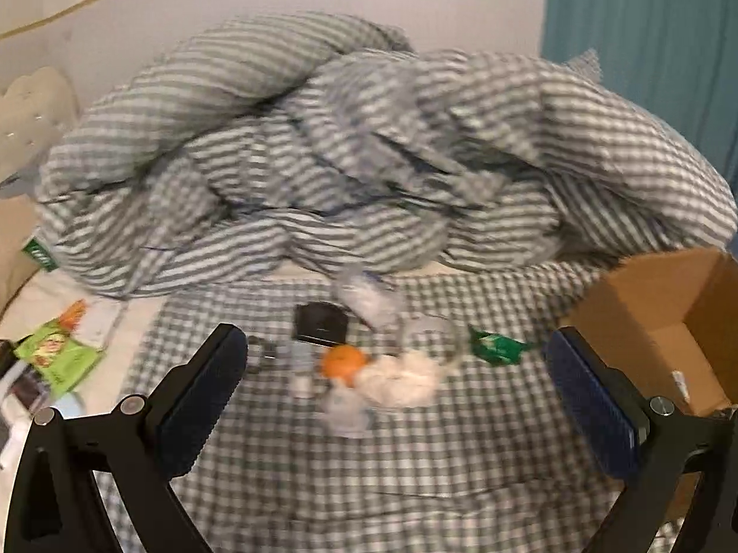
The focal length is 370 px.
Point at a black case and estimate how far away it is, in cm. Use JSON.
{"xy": [321, 321], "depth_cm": 44.4}
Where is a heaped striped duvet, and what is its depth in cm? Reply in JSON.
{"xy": [363, 163], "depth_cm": 45.9}
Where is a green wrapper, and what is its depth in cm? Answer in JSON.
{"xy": [496, 345], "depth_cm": 42.5}
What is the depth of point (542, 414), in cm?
36.2
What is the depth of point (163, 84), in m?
0.36
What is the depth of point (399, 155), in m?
0.46
